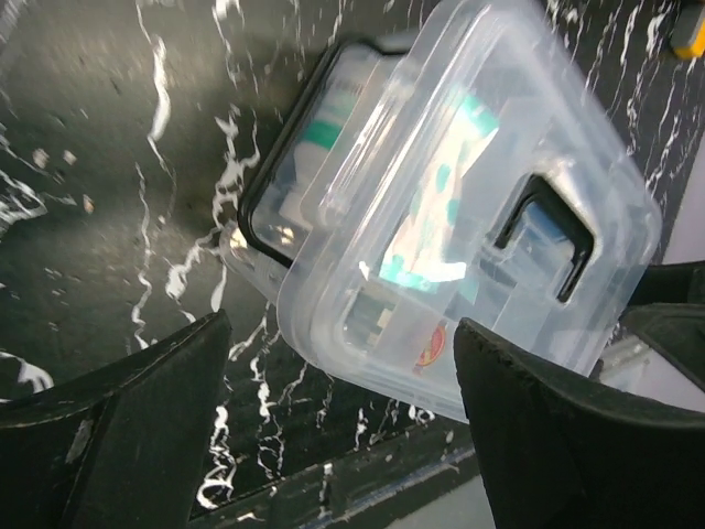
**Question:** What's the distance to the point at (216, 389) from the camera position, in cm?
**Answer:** 13.6

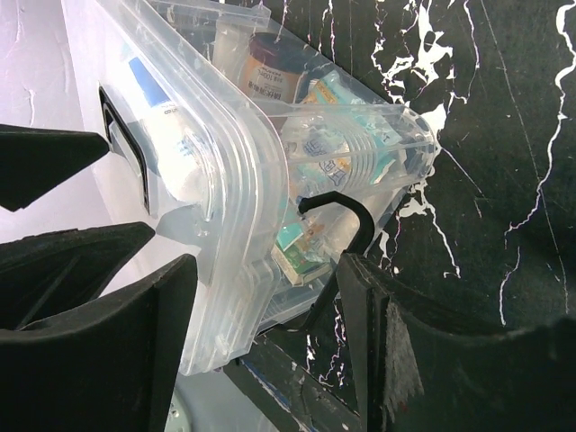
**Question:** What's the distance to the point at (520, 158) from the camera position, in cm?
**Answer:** 16.3

